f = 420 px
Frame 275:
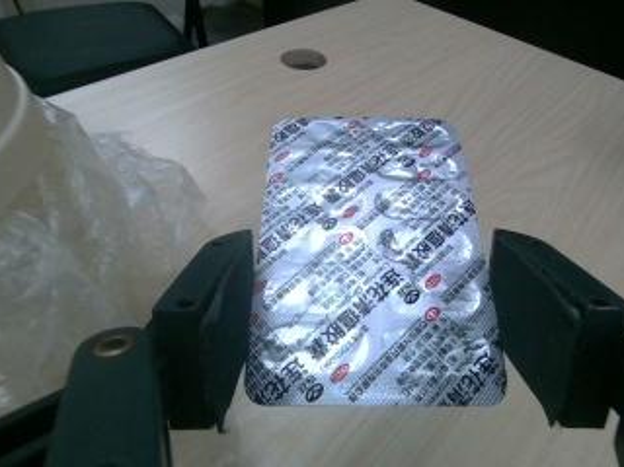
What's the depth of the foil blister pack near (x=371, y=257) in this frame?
3.8 in

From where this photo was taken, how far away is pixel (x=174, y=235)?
9.4 in

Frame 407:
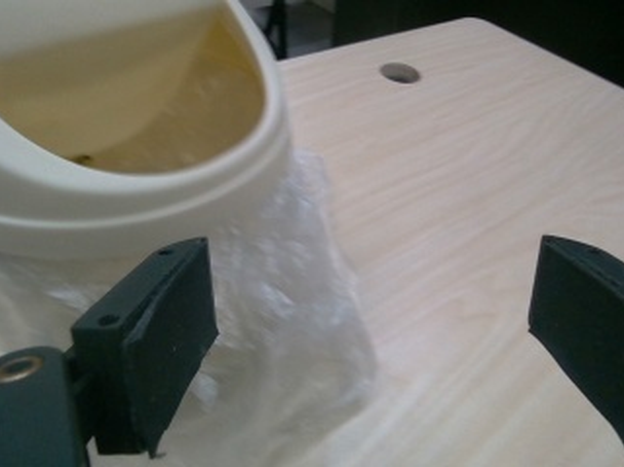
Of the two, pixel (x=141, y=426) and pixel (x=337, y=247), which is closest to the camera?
pixel (x=141, y=426)

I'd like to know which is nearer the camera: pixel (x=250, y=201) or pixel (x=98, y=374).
pixel (x=98, y=374)

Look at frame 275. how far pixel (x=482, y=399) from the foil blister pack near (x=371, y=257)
1.5 in

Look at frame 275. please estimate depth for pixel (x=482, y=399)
3.2 in

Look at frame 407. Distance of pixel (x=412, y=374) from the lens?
9.8 in

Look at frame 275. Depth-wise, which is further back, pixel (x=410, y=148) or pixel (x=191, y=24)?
pixel (x=191, y=24)

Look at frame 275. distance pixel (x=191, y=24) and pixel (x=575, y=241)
38.9 in

